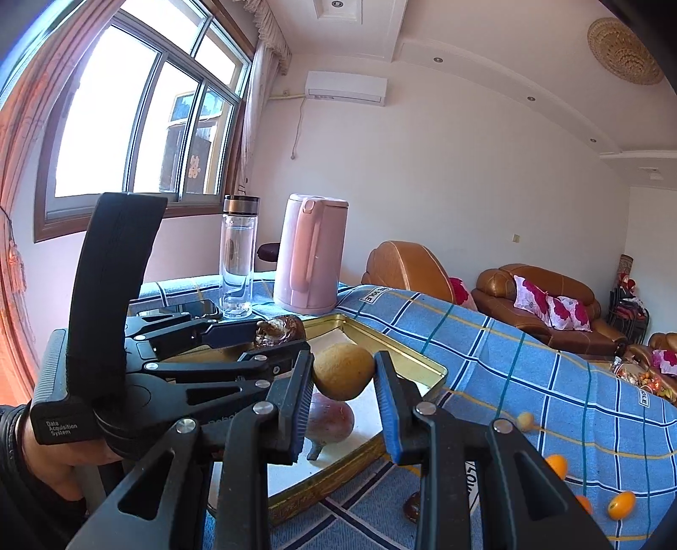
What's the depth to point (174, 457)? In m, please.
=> 0.05 metres.
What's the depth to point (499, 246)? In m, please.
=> 2.44 metres.
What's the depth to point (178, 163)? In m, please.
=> 1.37 metres.
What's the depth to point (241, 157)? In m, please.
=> 1.99 metres.
